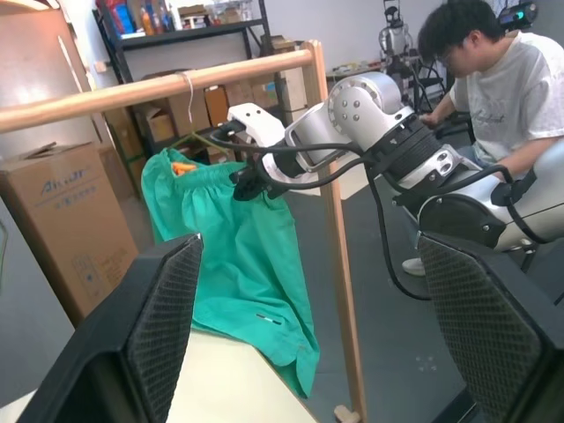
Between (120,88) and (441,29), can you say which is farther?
(441,29)

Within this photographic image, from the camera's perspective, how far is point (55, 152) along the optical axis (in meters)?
1.055

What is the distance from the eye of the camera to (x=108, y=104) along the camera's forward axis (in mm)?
450

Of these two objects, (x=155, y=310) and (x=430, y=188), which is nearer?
(x=155, y=310)

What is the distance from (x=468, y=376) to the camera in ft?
0.264

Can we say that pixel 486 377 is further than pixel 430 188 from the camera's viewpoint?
No

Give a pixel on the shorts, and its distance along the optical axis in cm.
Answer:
(237, 246), 47.0 cm

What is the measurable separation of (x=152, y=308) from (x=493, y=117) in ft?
4.904

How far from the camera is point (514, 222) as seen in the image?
11.29 inches

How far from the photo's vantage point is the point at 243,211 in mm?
458

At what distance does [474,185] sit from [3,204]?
0.989 m

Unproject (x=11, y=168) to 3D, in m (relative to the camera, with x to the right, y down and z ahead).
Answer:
(-0.732, -0.120, 0.928)

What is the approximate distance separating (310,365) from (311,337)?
0.036m

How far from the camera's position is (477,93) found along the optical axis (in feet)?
4.238

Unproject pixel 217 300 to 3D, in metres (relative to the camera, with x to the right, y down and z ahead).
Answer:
(-0.089, 0.121, 0.476)

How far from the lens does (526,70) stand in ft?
3.471

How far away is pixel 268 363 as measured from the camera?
1.330 ft

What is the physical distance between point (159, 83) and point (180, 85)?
0.027 metres
